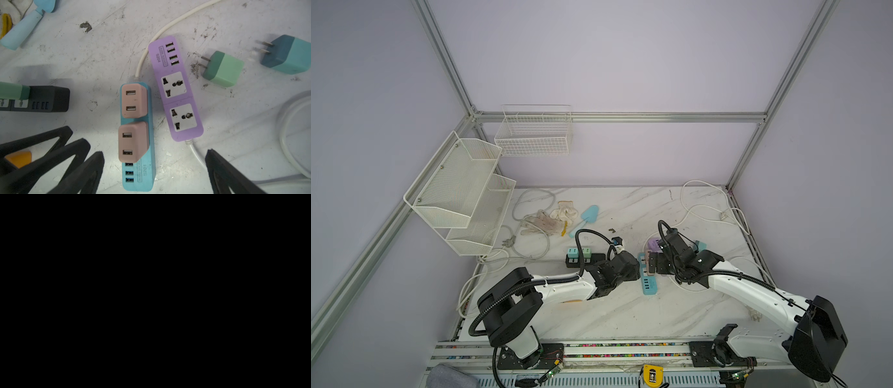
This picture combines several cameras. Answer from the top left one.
To face the blue power strip at (x=148, y=176) head-on, the hand should translate 7 millimeters left and 92 millimeters down.
To be level with the blue power strip at (x=148, y=176), the gripper must still advance 33 millimeters.
